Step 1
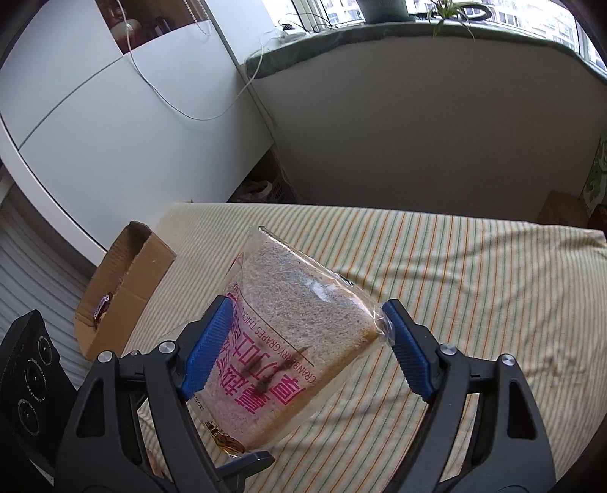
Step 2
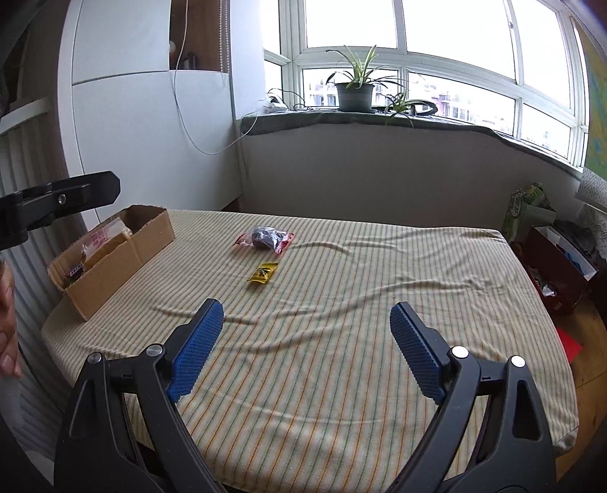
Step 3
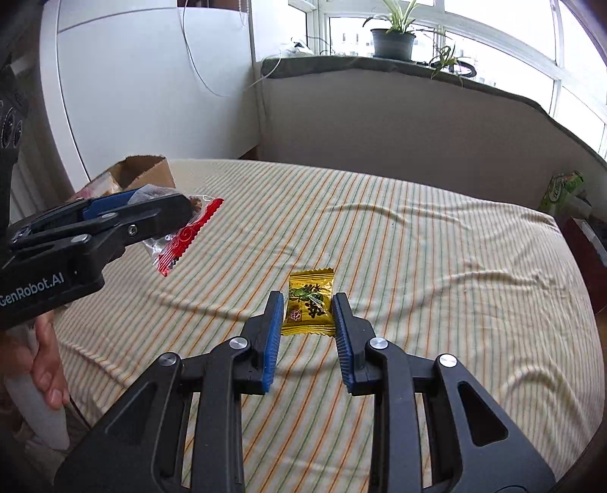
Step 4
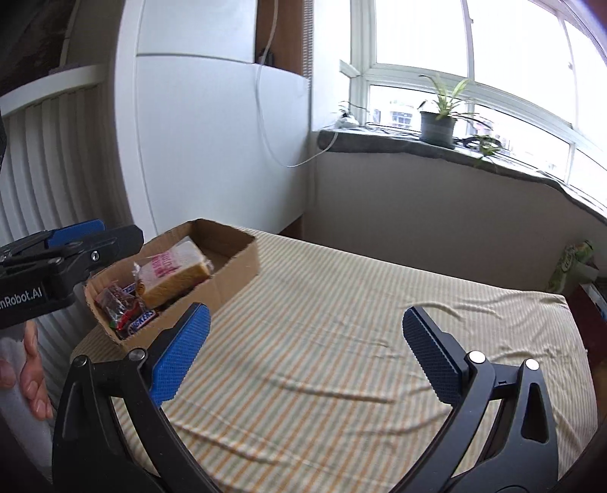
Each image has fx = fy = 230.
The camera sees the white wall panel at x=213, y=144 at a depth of 422 mm.
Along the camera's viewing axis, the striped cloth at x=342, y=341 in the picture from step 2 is 217 mm out.
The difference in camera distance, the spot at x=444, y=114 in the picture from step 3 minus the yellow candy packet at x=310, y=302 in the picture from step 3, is 405 mm.
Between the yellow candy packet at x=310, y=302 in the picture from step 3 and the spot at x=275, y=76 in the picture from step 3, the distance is 764 mm.
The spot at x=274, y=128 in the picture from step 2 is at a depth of 763 mm.
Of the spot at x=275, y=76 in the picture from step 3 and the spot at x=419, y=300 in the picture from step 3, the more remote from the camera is the spot at x=275, y=76 in the picture from step 3.
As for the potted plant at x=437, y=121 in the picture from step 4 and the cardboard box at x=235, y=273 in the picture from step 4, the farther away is the potted plant.
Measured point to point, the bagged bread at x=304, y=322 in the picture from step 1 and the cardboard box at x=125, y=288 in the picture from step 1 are 328 mm apart.
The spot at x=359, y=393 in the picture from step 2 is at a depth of 167 mm.
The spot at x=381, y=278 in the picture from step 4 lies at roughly 361 mm from the camera.
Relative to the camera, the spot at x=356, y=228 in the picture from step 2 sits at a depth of 409 mm.
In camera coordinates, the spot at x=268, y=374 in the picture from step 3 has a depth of 62 mm.
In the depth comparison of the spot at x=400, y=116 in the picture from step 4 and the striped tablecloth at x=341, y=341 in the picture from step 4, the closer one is the striped tablecloth at x=341, y=341 in the picture from step 4.
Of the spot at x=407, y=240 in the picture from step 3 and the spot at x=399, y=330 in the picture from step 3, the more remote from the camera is the spot at x=407, y=240 in the picture from step 3.
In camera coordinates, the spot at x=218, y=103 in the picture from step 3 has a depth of 549 mm.
